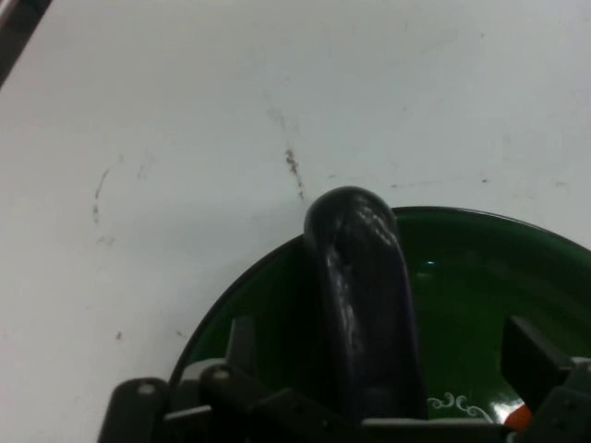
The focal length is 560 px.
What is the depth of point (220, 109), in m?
0.36
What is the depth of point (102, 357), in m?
0.27
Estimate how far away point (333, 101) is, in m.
0.35
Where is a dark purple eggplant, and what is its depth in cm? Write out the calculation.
Position in the image: (362, 305)
Opposite edges: (326, 314), (411, 295)
Size in the image = sqrt((411 - 326)^2 + (314 - 295)^2) = 87 px
True size: about 3.4 cm
Depth = focal length * true size / size in the image = 560 * 3.4 / 87 = 21.9 cm
